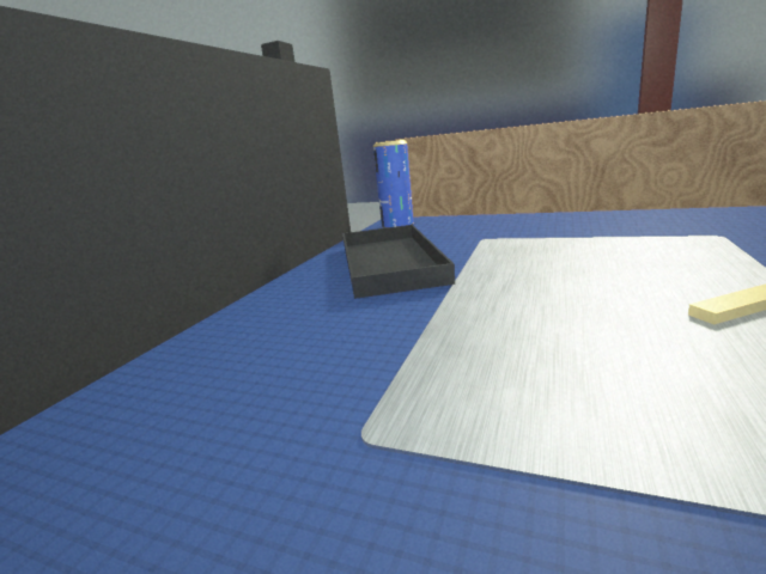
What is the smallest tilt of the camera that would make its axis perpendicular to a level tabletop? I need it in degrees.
71°
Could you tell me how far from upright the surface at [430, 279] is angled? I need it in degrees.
0°
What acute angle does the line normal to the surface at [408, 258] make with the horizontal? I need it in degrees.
90°
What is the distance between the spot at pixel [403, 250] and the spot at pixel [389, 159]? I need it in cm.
18.2 cm
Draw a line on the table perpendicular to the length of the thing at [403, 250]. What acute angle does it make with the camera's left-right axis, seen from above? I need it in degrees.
5°
